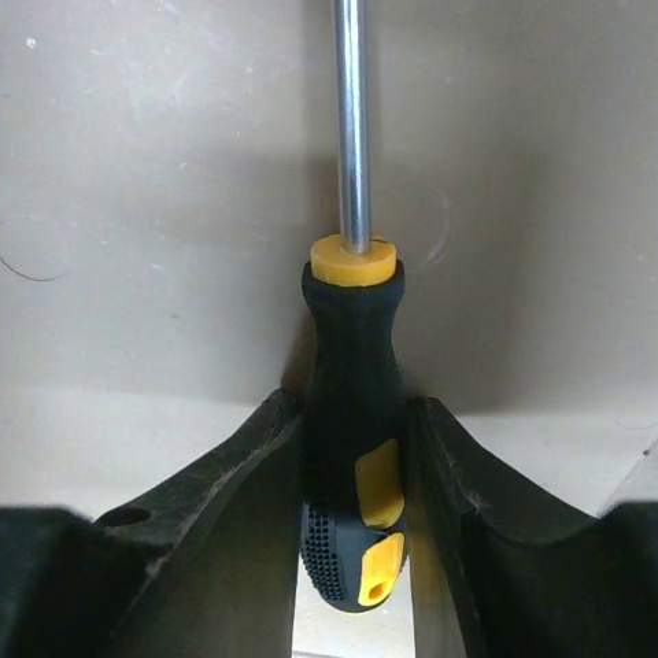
How far from the tips of my gripper is the screwdriver near (354, 549)?
(1) 77 millimetres
(2) 35 millimetres
(2)
